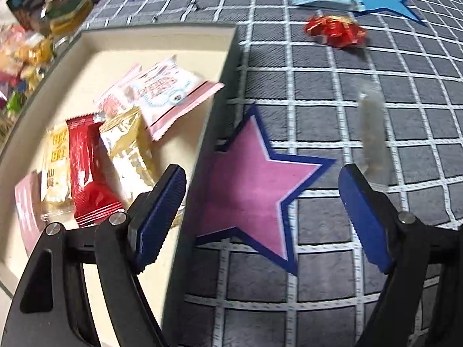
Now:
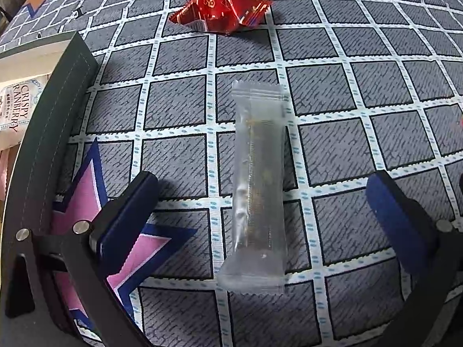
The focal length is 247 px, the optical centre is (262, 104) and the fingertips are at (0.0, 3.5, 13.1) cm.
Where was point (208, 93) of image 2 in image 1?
[335, 83]
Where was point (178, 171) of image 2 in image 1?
[321, 126]
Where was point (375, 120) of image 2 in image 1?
[426, 111]
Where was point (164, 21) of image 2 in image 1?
[289, 30]
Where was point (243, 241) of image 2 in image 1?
[369, 165]
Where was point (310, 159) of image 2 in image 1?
[394, 126]
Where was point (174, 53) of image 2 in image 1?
[304, 54]
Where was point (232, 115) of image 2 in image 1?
[352, 97]
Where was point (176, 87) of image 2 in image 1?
[313, 76]
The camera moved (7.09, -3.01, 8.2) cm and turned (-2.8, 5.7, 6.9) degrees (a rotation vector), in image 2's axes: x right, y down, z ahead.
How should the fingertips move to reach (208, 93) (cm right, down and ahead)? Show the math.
Match in image 1: (335, 83)
Lens distortion: small
Corrected for the turn = (335, 83) rotated by (2.8, -5.7, -6.9) degrees = (306, 64)
Disparity in x = 306 − 208 = 98 px
Pixels from centre = 306 − 262 = 44 px
Depth = (focal length × move right − pixels from centre × move ahead) / disparity = (247 × 7.09 − 44 × 8.2) / 98 = (1751.23 − 360.8) / 98 = 1390.43 / 98 = 14.2 cm
Right of the camera = (x − centre x) × depth / focal length = (208 − 262) × 14.2 / 247 = -3.1 cm
Down from the camera = (y − centre y) × depth / focal length = (93 − 104) × 14.2 / 247 = -0.6 cm
Offset = (right, down, depth) − fingertips = (-3.1, -0.6, 14.2) − (0.0, 3.5, 13.1) = (-3.1, -4.1, 1.1) cm
Between the fingers? no
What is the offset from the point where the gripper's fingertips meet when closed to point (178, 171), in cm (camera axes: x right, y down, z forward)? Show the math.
Match in image 1: (321, 126)
Lens distortion: small
Corrected for the turn = (321, 126) rotated by (2.8, -5.7, -6.9) degrees = (297, 108)
Disparity in x = 297 − 178 = 119 px
Pixels from centre = 297 − 262 = 35 px
Depth = (focal length × move right − pixels from centre × move ahead) / disparity = (247 × 7.09 − 35 × 8.2) / 119 = (1751.23 − 287) / 119 = 1464.23 / 119 = 12.3 cm
Right of the camera ≈ -4.5 cm
Down from the camera ≈ 3.6 cm
Offset = (right, down, depth) − fingertips = (-4.5, 3.6, 12.3) − (0.0, 3.5, 13.1) = (-4.5, 0.1, -0.8) cm
Between the fingers? maybe
